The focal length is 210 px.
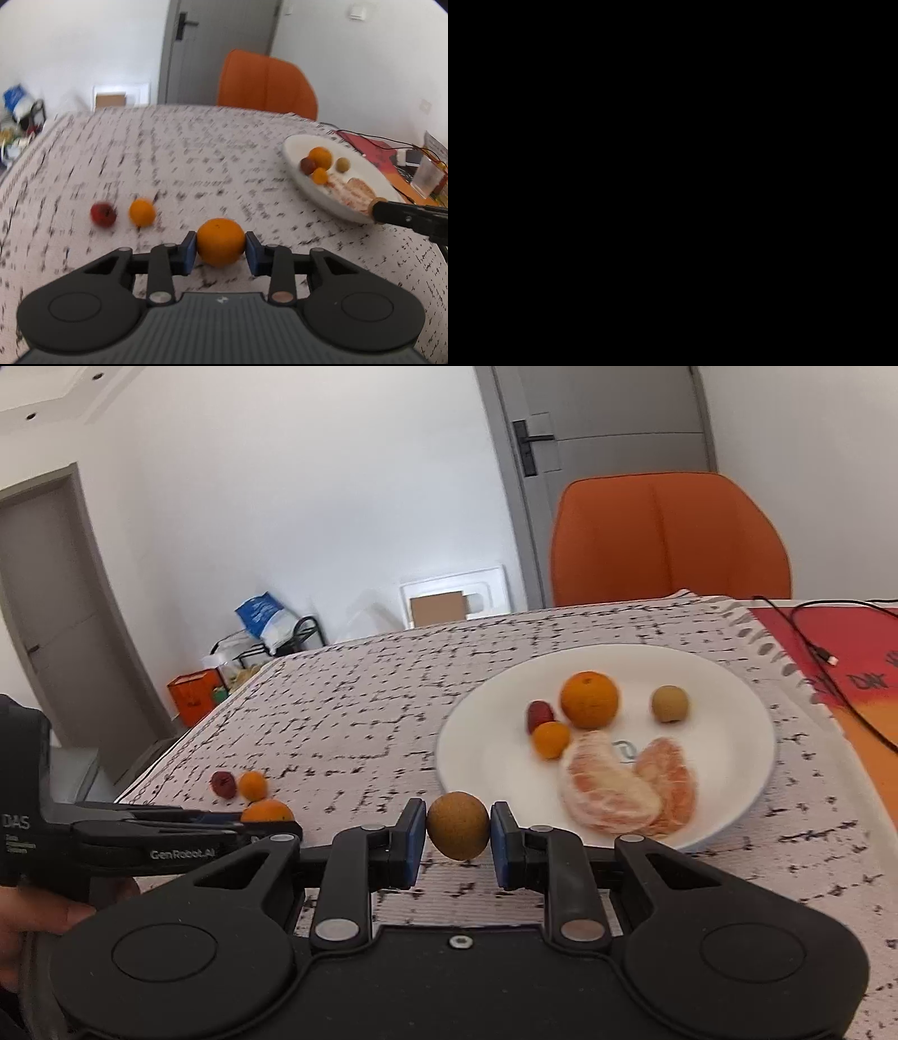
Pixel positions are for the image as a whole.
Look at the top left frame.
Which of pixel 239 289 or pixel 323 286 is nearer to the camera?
pixel 323 286

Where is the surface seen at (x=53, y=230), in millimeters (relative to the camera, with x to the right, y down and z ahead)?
(-156, 40, 143)

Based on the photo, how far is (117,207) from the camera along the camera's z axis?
182 millimetres

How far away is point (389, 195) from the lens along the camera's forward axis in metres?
0.25

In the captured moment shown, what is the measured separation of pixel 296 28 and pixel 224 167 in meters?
1.52

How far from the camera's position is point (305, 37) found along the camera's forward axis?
1077 mm

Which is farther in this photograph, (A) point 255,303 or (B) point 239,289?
(B) point 239,289

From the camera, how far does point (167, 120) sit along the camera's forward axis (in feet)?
1.18

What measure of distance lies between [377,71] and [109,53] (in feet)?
5.54

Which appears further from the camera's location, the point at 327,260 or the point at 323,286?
the point at 327,260

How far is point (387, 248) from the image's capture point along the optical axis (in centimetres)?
20.3

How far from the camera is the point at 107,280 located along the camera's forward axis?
0.202ft

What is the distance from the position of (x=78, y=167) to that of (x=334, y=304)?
0.28 meters

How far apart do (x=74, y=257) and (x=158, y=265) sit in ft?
0.37

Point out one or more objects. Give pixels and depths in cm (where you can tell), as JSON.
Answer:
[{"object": "red fruit", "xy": [103, 213], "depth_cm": 15.6}, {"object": "clear plastic box", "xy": [427, 174]}]

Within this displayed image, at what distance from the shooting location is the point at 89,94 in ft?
4.13

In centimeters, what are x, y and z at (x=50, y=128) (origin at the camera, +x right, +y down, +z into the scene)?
(-32.6, -11.0, 28.3)

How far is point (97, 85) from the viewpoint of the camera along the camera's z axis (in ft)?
4.07
